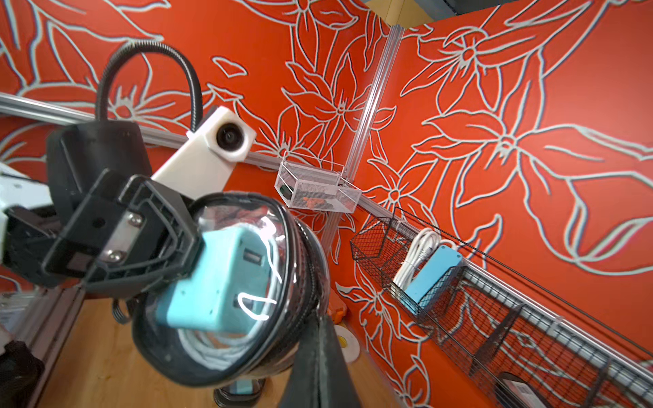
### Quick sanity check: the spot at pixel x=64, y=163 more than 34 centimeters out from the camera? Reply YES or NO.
NO

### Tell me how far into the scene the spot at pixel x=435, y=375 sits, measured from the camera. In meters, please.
0.579 meters

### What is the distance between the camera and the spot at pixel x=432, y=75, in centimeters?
65.6 centimeters

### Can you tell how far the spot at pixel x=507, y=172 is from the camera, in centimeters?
48.9 centimeters

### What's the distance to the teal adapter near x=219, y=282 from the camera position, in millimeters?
102 millimeters

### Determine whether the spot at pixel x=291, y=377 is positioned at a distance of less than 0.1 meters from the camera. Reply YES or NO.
YES

